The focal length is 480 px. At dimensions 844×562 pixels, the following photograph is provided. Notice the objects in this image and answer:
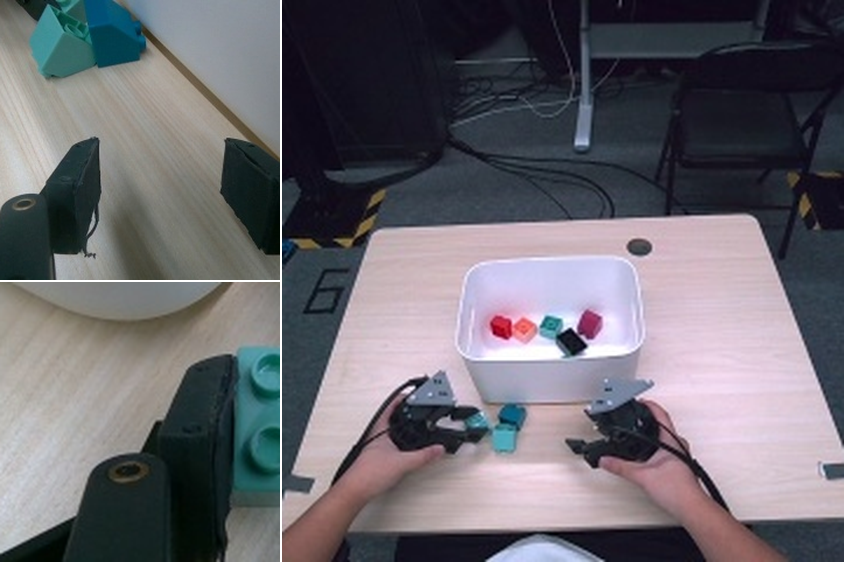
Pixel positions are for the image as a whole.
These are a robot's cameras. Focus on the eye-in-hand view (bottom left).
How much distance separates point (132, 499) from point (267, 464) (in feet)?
0.086

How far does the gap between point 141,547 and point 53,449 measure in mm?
69

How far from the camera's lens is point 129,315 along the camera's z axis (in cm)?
11.4

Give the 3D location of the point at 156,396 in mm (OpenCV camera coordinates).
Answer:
(4, -6, 122)

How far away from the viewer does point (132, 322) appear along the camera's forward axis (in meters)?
0.130

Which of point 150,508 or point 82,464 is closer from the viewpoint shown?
point 150,508

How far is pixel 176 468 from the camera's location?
7.2cm

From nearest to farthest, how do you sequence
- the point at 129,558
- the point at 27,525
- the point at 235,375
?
the point at 129,558
the point at 235,375
the point at 27,525

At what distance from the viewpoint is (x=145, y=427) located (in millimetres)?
120

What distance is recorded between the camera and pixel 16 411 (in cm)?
12.8

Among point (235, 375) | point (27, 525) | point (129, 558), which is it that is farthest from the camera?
point (27, 525)

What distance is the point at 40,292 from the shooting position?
0.381 ft

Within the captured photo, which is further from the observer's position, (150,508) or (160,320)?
(160,320)

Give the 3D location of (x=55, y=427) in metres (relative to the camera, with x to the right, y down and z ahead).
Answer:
(-0.019, 0.001, 0.124)

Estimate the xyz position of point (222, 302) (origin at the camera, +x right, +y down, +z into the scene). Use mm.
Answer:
(22, -33, 128)

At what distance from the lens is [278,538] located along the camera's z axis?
10.5 cm

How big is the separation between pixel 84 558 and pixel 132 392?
0.071m

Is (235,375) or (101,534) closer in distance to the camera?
(101,534)

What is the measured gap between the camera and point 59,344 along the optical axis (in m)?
0.132

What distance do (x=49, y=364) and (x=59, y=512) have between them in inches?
1.50

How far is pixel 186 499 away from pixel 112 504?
0.013 m

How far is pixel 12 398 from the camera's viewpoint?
0.423 ft
